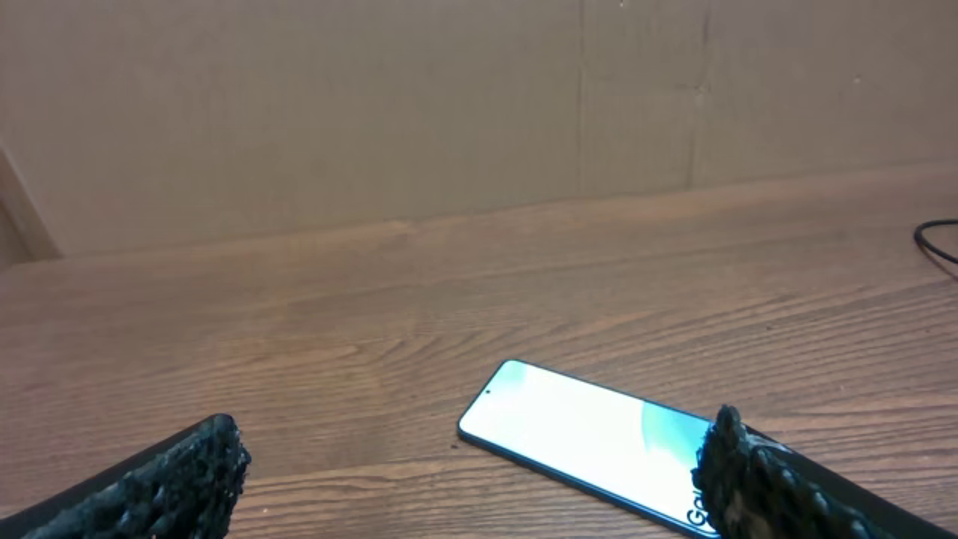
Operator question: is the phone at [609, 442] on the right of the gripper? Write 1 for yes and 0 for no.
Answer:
1
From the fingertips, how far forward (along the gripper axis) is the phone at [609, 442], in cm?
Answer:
14.3 cm.
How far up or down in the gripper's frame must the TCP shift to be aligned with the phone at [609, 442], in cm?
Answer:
14.7 cm down.
